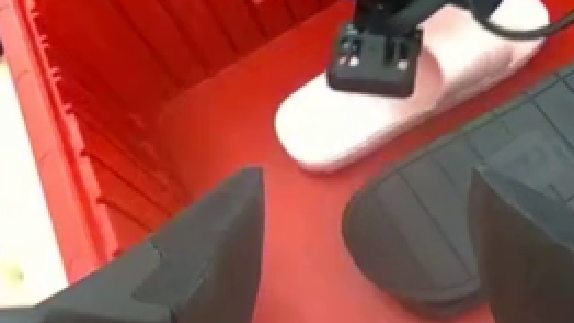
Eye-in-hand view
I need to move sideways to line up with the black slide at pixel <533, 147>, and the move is 12 cm to the right.
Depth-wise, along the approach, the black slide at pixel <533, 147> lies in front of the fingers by 22 cm.
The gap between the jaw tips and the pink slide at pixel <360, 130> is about 35 cm.
